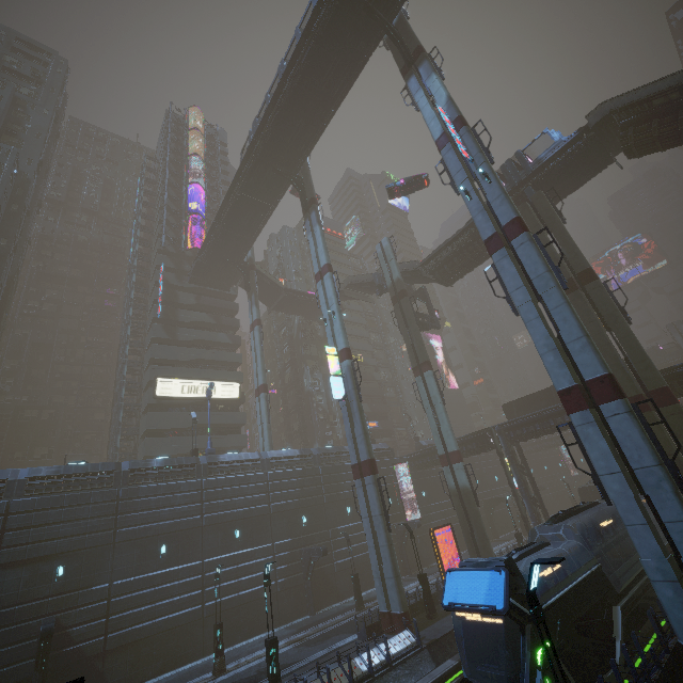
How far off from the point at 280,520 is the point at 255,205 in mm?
34253

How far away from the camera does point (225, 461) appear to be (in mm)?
31516

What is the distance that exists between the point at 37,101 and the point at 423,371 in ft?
234

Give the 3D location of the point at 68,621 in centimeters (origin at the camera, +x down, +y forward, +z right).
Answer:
(1733, 2112, -1687)

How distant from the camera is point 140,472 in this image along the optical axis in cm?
2725

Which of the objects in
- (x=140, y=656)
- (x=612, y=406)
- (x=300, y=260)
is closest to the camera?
(x=612, y=406)

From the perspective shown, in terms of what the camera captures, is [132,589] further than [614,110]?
No

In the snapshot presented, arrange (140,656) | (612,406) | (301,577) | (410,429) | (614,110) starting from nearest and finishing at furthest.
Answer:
(612,406), (140,656), (614,110), (301,577), (410,429)

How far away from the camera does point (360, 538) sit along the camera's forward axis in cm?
3528

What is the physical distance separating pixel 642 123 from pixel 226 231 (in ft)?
134

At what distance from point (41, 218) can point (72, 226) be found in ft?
16.7

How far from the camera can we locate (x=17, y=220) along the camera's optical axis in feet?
143

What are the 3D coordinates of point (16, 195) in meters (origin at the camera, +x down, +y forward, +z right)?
(-19.13, 44.84, -42.67)

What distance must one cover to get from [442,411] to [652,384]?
15619 millimetres

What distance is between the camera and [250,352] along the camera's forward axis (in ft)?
241

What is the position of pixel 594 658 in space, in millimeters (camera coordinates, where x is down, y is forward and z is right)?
(10851, 11672, 8663)

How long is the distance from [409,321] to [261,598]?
28.6 meters

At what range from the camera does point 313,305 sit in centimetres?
5672

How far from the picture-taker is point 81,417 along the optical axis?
58.5 metres

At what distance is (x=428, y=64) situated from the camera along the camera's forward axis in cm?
2472

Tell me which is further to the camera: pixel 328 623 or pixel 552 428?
pixel 552 428

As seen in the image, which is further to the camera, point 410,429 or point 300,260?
point 300,260

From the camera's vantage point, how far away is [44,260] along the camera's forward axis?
218 feet
